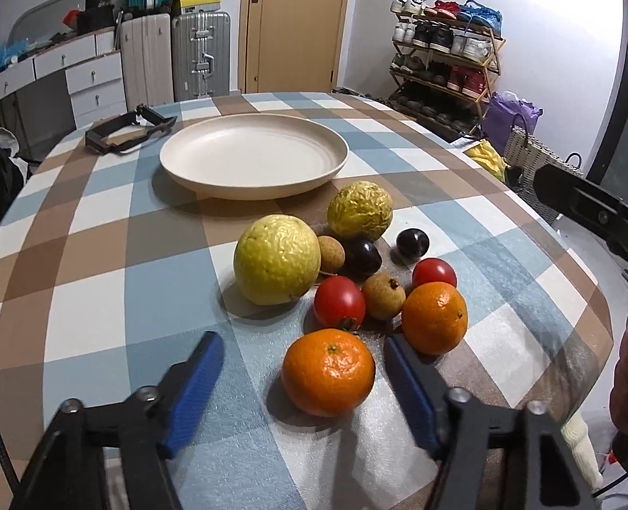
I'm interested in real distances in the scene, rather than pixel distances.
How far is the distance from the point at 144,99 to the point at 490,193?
5.700ft

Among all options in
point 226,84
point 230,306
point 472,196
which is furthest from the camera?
point 226,84

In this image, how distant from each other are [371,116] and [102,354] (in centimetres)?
53.6

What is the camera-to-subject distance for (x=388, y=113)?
1.732 ft

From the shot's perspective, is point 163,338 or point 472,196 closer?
point 163,338

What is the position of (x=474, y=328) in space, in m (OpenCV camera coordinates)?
(0.111, 0.050, 0.170)

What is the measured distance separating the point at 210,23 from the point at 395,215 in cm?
167.4

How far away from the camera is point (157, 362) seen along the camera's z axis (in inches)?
5.09

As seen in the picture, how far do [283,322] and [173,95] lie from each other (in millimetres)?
1761

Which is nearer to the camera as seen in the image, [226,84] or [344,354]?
[344,354]

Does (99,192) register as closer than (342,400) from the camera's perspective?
No

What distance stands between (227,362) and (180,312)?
4.4 centimetres

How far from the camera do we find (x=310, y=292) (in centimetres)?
17.8

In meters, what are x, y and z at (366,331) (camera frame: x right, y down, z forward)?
(0.031, 0.045, 0.162)

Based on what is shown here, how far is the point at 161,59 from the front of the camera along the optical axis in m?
1.154

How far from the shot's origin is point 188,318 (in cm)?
15.3

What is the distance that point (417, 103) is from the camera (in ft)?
4.862

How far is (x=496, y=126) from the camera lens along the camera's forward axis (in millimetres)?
1078

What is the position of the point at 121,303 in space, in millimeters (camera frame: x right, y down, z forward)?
(-123, 31, 151)

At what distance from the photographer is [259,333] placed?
15.3 cm

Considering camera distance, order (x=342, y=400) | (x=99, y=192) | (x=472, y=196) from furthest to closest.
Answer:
1. (x=472, y=196)
2. (x=99, y=192)
3. (x=342, y=400)

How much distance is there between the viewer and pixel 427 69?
1.370 m

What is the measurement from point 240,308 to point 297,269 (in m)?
0.046
